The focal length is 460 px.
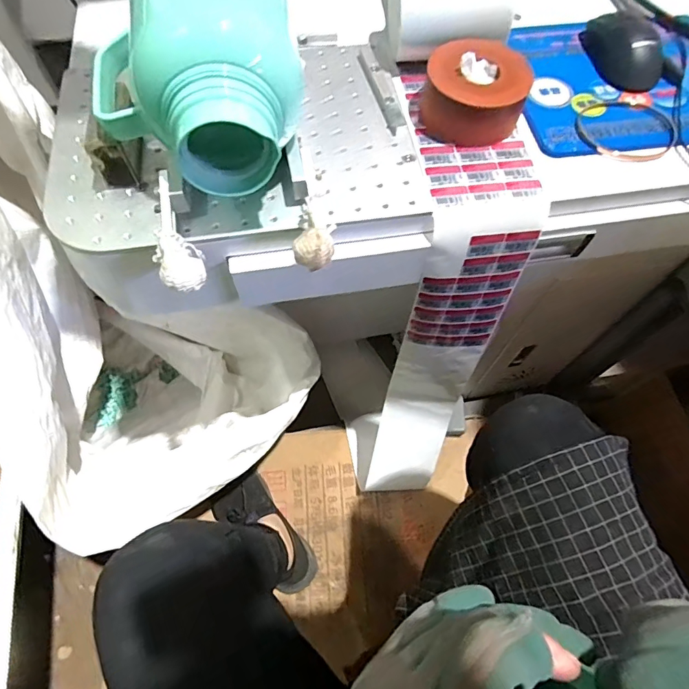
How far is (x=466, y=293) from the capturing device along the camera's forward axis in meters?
0.48

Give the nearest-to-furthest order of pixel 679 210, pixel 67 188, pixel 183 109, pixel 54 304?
pixel 183 109
pixel 67 188
pixel 679 210
pixel 54 304

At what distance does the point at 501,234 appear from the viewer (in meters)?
0.43

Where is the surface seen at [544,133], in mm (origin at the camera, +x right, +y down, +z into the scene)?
(196, -207, 447)

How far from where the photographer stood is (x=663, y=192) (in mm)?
441

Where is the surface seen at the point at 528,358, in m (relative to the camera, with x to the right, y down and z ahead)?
(0.316, 0.024, 0.784)

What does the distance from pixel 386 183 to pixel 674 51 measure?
37.5 cm

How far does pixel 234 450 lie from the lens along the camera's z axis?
2.135 ft

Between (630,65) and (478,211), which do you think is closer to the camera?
(478,211)

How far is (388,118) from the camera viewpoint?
44.7cm

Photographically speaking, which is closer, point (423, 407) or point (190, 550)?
point (190, 550)

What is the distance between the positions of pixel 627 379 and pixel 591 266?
37.8 centimetres

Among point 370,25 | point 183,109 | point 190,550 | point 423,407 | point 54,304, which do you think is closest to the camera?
point 183,109

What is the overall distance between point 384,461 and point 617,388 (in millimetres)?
460

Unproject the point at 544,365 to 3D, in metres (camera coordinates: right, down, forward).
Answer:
(0.350, 0.037, 0.797)

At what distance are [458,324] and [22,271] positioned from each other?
582 mm

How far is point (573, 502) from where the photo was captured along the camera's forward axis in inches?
14.64

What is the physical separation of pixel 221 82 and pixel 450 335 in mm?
361

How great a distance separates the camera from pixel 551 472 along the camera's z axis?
38.4 centimetres

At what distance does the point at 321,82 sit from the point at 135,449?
633mm

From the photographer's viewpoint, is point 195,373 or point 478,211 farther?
point 195,373

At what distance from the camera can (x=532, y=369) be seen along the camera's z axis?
0.82 metres

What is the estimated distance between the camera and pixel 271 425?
670 millimetres
